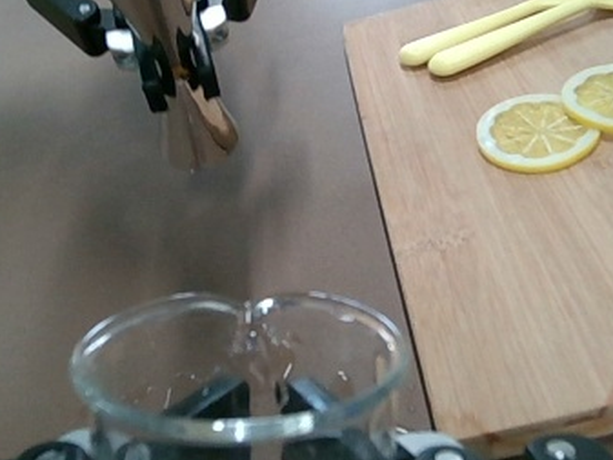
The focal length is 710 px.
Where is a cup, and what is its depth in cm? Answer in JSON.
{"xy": [244, 422], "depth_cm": 11.0}
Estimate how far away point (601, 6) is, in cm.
41.0
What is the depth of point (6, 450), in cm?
29.9
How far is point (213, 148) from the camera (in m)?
0.309
